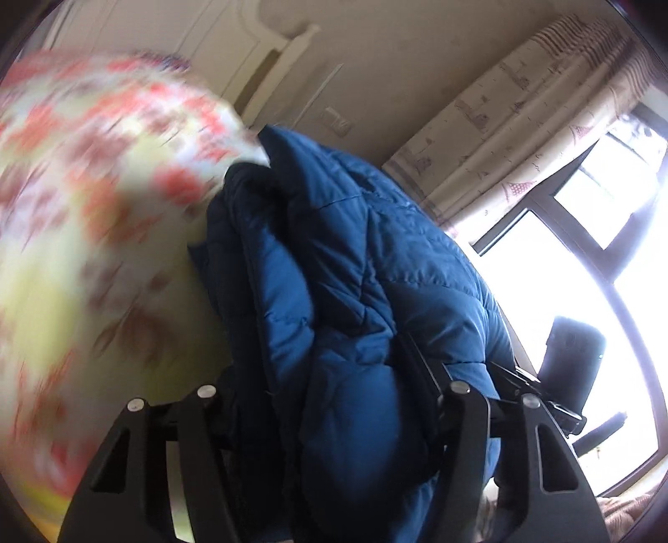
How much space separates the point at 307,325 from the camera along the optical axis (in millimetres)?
110

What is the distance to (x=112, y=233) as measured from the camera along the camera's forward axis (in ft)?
0.467

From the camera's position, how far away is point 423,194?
97.9cm

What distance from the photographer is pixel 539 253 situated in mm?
893

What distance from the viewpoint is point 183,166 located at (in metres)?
0.250

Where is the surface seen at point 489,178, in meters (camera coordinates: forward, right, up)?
(0.679, 0.509, 0.310)

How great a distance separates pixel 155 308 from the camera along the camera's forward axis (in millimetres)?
144

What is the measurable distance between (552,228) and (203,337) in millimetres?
1311

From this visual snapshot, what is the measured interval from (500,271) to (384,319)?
4.047ft

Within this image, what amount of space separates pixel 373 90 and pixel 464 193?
0.702 metres

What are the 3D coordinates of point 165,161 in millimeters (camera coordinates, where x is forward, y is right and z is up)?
(223, -187, 127)

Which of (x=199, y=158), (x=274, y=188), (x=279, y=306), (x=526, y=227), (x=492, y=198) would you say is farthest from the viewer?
(x=526, y=227)

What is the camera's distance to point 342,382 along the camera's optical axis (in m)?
0.087

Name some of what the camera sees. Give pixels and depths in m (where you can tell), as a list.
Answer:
- floral bedspread (83, 209)
- curtain (521, 125): 0.645 m
- folded blue puffer jacket (355, 292): 0.116 m

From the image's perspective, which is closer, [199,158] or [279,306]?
[279,306]

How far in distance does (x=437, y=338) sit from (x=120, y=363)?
176 mm

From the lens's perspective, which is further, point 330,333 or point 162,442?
point 330,333

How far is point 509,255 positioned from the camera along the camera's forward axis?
3.387 feet
